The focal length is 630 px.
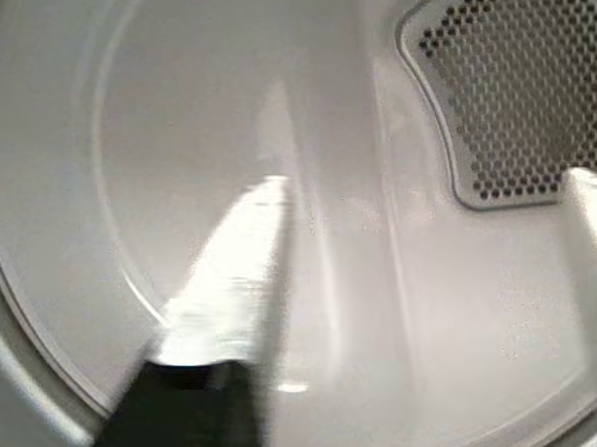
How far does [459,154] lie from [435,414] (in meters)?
0.22

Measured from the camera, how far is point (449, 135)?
0.51 m

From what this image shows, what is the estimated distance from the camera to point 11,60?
519mm

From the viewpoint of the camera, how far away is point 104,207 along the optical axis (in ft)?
1.84

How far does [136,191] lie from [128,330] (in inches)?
4.64

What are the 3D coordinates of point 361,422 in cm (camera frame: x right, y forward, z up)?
(5.5, 54.7, -17.1)

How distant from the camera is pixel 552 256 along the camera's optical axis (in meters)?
0.50

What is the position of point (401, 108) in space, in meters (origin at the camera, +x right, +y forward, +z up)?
(0.085, 0.518, 0.095)

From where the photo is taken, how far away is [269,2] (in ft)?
1.70

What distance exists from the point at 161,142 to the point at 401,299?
242 millimetres

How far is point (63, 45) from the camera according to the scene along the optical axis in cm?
52.9

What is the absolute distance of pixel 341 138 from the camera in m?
0.53

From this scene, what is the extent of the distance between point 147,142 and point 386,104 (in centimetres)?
20.4

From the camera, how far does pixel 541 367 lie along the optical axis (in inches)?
20.39
